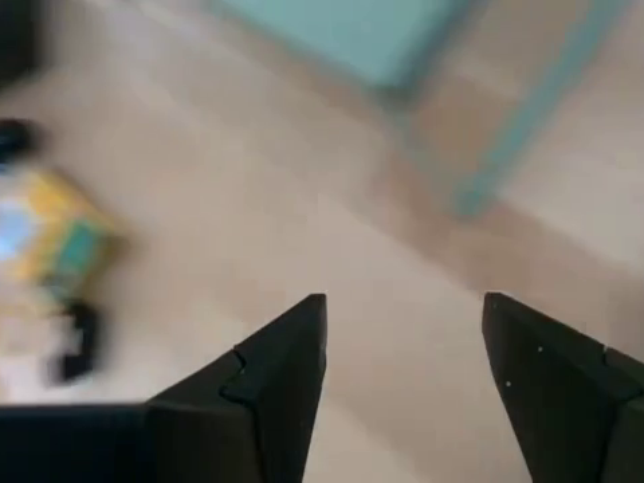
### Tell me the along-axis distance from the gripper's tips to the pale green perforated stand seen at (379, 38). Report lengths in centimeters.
19.0 cm

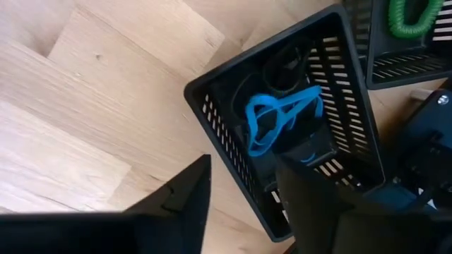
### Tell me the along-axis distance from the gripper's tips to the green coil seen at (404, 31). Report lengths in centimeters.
11.6 cm

